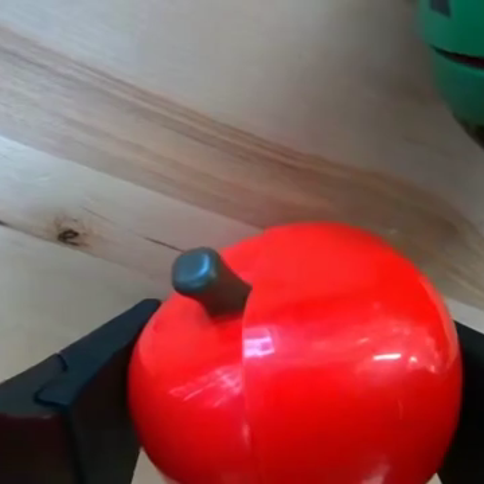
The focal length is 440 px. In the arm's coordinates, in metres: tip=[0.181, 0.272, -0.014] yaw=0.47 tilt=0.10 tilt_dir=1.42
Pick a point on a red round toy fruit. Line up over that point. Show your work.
Red round toy fruit: pixel (297, 356)
Going straight down, the gripper lands at: (285, 321)
Gap right in the picture ≈ -0.005 m (measured parallel to the ground, though from here the point appears right of the landing spot)
Gap up in the picture ≈ 0.015 m (measured parallel to the ground, though from here the point appears below the landing spot)
Picture right, in the arm's axes = (cos(yaw), sin(yaw)) = (cos(0.47), sin(0.47)) = (0.892, 0.453)
Picture up, in the arm's axes = (-sin(yaw), cos(yaw)) = (-0.453, 0.892)
Move = gap right × picture right + gap up × picture up = -0.005 × (0.892, 0.453) + 0.015 × (-0.453, 0.892) = (-0.011, 0.011) m
New position = tip + move = (0.181, 0.272) + (-0.011, 0.011) = (0.170, 0.283) m
Distance to move = √((-0.011)² + 0.011²) = 0.016 m
Lined up before the move (within 0.02 m)? 0.016 < 0.02, so yes
